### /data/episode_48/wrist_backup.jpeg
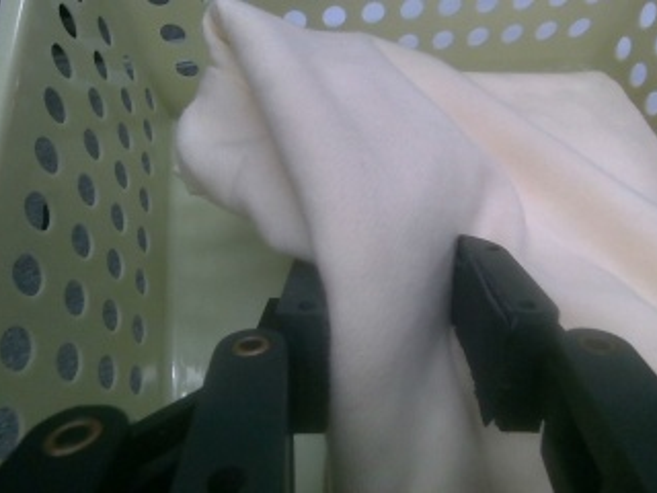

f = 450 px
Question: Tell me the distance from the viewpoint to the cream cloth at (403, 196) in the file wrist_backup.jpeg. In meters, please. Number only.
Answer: 0.096

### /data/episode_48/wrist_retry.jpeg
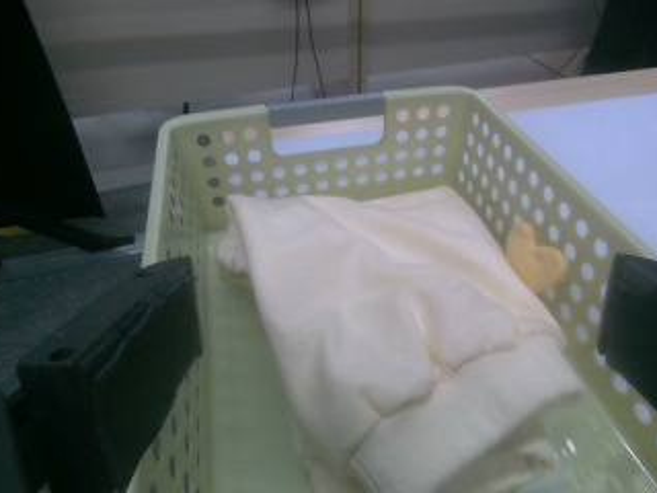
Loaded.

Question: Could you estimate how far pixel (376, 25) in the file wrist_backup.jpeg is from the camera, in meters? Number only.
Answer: 0.171

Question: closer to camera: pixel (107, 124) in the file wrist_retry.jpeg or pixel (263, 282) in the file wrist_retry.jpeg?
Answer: pixel (263, 282) in the file wrist_retry.jpeg

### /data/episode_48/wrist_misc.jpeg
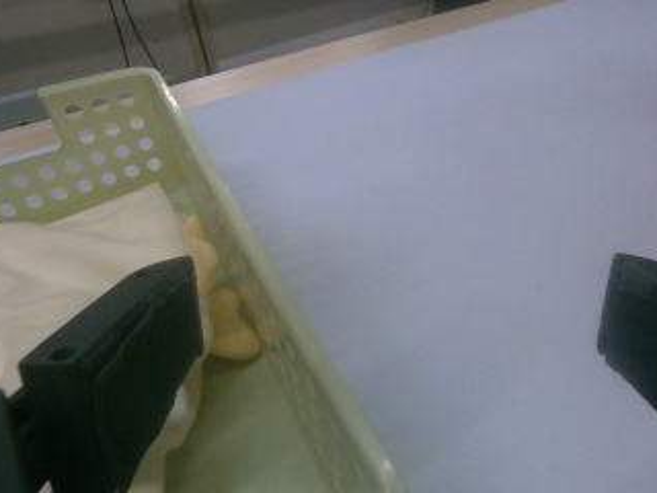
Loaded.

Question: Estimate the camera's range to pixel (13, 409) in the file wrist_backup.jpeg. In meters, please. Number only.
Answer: 0.084

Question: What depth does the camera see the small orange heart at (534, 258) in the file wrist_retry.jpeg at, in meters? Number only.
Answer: 0.231

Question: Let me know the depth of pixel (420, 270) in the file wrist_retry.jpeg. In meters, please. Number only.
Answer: 0.231

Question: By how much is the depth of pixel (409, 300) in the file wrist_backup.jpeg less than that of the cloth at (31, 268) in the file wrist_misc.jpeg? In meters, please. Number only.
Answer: 0.142

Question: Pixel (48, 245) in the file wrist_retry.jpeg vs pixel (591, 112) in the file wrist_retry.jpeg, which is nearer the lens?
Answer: pixel (591, 112) in the file wrist_retry.jpeg

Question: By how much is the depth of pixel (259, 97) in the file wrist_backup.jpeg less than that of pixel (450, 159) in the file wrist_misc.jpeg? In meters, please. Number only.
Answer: 0.231

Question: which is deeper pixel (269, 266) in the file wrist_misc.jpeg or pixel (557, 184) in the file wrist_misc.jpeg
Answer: pixel (557, 184) in the file wrist_misc.jpeg

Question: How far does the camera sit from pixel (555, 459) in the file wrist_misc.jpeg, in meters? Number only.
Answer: 0.178

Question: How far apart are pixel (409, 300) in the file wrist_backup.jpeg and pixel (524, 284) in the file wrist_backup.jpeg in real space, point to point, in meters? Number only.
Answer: 0.022

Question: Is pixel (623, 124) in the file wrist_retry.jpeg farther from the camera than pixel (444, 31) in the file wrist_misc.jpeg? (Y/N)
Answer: N

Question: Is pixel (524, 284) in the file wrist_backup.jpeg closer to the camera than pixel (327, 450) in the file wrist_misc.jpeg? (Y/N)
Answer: Y

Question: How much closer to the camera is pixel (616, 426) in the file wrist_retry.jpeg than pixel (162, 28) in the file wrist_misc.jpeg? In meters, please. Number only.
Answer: 1.130

